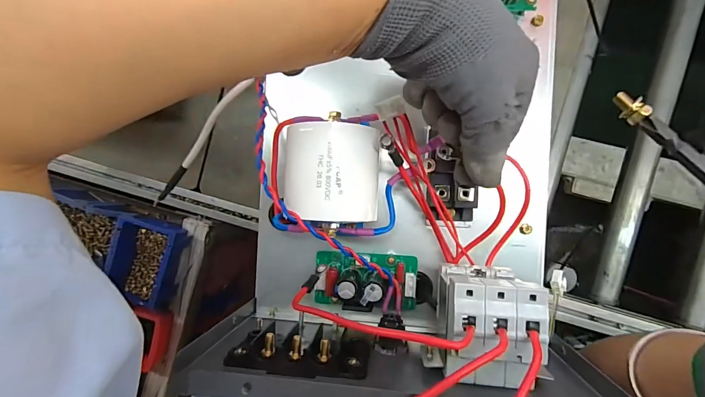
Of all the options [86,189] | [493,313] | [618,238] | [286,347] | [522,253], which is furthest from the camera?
[86,189]

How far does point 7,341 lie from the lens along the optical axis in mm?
122

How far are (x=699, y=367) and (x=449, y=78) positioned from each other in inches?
7.90

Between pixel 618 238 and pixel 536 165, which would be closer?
pixel 536 165

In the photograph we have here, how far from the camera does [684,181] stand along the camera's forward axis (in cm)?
79.5

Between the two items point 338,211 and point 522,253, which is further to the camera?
point 522,253

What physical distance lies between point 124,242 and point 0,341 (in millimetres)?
567

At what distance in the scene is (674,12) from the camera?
0.611 meters

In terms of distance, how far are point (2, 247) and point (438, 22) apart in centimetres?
19.1

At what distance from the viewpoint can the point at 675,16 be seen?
61.1 centimetres

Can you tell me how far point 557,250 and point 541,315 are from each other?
1.160 meters

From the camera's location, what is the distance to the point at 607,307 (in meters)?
0.625

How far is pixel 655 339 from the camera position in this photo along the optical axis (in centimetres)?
24.2

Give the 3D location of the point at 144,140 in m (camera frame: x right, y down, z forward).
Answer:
(-0.427, -0.118, 0.737)

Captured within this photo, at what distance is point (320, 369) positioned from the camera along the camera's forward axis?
0.233 metres

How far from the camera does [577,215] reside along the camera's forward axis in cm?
109.0

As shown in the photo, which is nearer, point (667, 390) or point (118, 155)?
point (667, 390)

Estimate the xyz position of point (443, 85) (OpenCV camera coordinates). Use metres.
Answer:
(0.046, -0.057, 0.181)

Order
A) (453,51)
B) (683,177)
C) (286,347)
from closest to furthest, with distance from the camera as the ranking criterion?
(453,51) → (286,347) → (683,177)

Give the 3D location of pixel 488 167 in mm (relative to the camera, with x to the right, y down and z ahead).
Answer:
(80, -18, 211)

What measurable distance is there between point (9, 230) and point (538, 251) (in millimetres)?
342

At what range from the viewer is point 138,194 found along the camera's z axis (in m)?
0.730

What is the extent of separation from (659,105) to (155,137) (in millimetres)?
952
